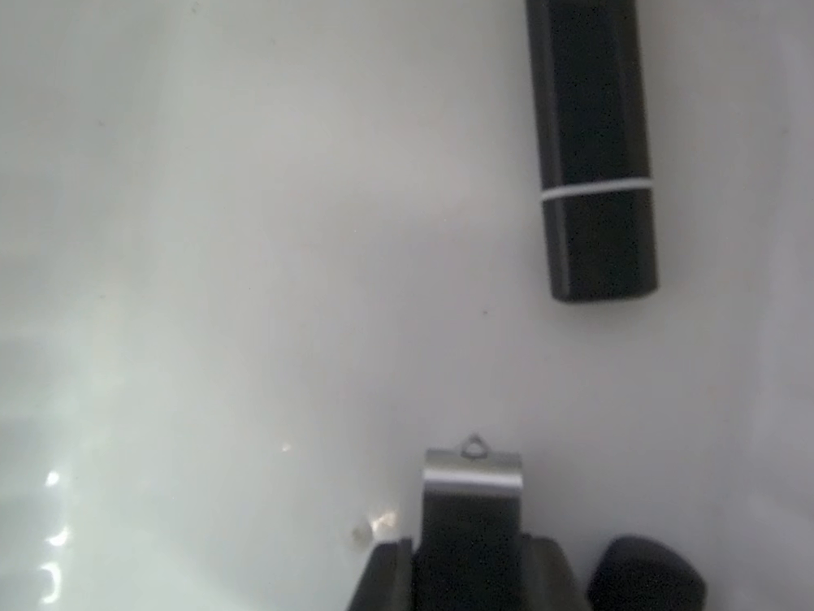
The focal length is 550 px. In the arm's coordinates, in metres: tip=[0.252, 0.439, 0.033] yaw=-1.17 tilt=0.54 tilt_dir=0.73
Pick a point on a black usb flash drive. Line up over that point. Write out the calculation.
Black usb flash drive: pixel (471, 491)
Where the gripper would land: (467, 581)
Error right in the picture: about 0.001 m
Error up in the picture: about 0.016 m
Picture right, in the arm's axes = (cos(yaw), sin(yaw)) = (cos(-1.17), sin(-1.17)) = (0.390, -0.921)
Picture up, in the arm's axes = (-sin(yaw), cos(yaw)) = (0.921, 0.390)
Move = error right * picture right + error up * picture up = 0.001 * (0.390, -0.921) + 0.016 * (0.921, 0.390) = (0.015, 0.005) m
Target = tip + move = (0.252, 0.439) + (0.015, 0.005) = (0.267, 0.444) m
Length of the move = sqrt(0.015^2 + 0.005^2) = 0.016 m
Lined up before the move (within 0.02 m)? 0.016 < 0.02, so yes
